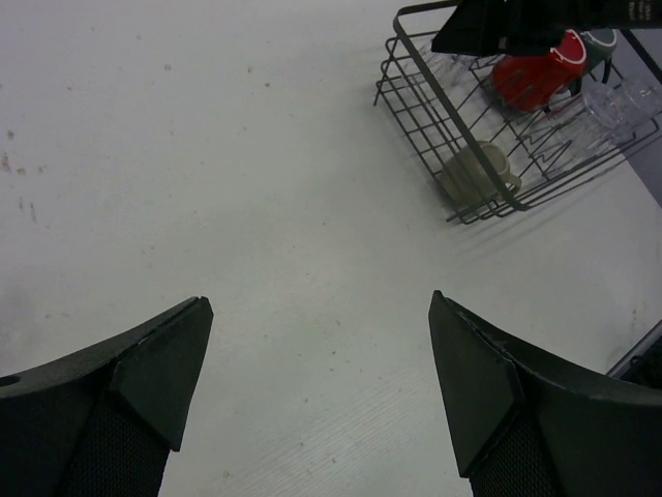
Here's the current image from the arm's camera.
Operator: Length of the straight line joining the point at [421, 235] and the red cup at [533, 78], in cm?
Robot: 27.4 centimeters.
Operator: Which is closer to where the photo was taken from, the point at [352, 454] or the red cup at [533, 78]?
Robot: The point at [352, 454].
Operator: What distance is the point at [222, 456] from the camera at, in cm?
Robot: 32.6 centimeters.
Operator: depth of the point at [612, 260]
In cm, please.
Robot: 56.8 centimeters.
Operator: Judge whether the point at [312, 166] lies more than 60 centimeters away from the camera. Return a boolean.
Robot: False
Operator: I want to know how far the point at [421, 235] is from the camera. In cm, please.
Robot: 46.7 centimeters.
